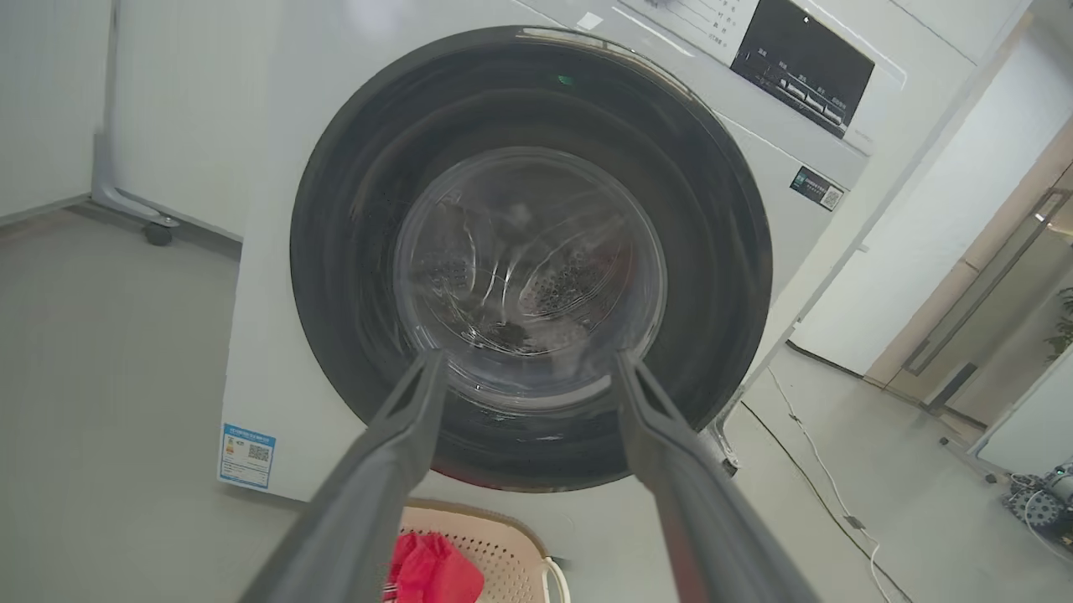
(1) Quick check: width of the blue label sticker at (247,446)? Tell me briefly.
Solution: Around 6.7 centimeters across.
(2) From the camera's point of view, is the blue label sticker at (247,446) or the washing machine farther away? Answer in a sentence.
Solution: The blue label sticker is the more distant one.
